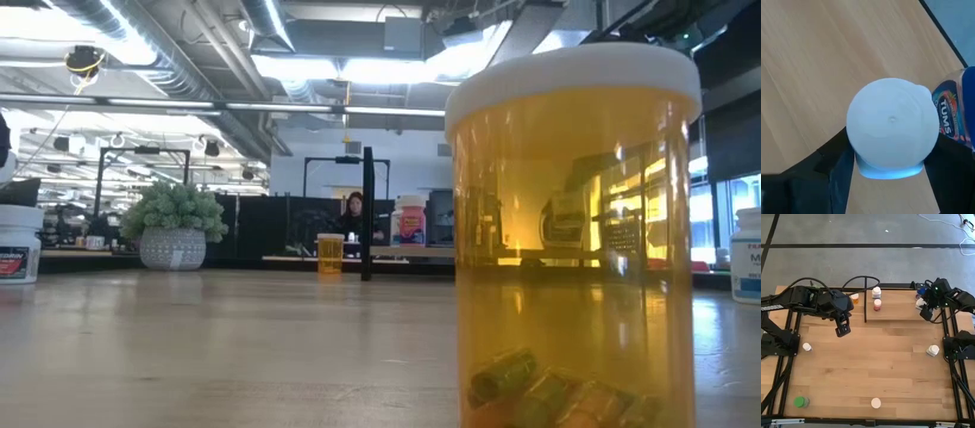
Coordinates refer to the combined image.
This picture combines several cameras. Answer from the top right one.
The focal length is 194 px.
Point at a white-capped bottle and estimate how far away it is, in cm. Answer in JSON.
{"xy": [892, 126], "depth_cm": 7.8}
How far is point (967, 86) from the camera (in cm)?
13.4
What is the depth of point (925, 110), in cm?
8.2
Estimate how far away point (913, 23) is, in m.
0.225
